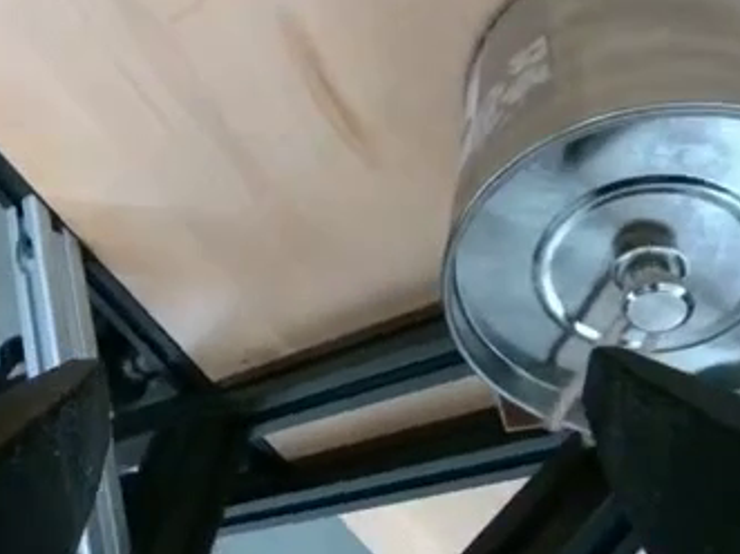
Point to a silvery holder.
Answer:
(658, 295)

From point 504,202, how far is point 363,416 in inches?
7.24

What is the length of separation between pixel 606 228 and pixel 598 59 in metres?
0.031

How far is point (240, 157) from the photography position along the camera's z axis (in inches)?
9.42

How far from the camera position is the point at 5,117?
0.245 m

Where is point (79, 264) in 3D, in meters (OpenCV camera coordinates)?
(-0.116, -0.005, 0.274)

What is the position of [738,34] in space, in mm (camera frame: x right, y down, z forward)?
(66, -44, 138)

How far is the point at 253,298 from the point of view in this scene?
279 mm

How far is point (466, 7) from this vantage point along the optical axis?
195 millimetres

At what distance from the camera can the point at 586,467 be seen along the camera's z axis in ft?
0.579

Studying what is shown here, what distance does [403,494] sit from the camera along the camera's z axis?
0.304 meters

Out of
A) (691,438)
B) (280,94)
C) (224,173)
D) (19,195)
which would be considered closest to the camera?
(691,438)

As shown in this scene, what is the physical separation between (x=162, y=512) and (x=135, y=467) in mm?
41

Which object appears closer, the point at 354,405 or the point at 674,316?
the point at 674,316

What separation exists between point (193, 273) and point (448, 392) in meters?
0.108

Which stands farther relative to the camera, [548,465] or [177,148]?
[177,148]

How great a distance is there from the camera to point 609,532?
17.1 cm

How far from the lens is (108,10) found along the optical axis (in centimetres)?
21.3
